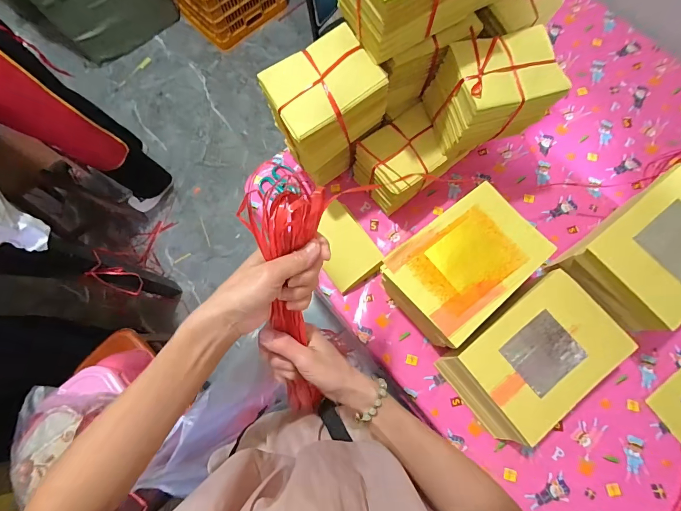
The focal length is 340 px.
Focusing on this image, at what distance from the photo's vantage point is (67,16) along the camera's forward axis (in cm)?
144.8

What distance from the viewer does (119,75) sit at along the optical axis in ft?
5.385

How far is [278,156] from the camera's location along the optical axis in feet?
2.472

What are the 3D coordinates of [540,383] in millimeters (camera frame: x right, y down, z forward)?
(309, 197, 525)

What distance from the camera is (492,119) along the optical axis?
1.753 ft

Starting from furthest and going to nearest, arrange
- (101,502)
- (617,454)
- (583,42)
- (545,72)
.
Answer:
(583,42) → (617,454) → (545,72) → (101,502)

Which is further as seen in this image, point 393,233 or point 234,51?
point 234,51

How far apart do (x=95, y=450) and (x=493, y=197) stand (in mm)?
594

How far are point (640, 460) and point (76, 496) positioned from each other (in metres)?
0.801

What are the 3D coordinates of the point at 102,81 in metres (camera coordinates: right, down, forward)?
(-1.123, -0.818, 1.597)

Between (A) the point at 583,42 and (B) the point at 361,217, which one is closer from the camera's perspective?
(B) the point at 361,217

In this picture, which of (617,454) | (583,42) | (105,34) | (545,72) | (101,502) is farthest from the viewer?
(105,34)

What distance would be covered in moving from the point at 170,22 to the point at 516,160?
180.2 cm

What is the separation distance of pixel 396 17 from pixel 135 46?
1.809m

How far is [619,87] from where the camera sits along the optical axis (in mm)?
793

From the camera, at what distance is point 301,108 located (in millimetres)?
503

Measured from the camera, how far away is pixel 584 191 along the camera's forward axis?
28.08 inches

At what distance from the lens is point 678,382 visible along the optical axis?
61.6 centimetres

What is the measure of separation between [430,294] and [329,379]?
24.5 cm

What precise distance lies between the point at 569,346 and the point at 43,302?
5.961 feet

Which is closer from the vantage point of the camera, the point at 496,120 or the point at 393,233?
the point at 496,120

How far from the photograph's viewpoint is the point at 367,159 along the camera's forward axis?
2.050ft

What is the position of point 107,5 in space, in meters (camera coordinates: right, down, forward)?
(-1.028, -1.100, 1.494)
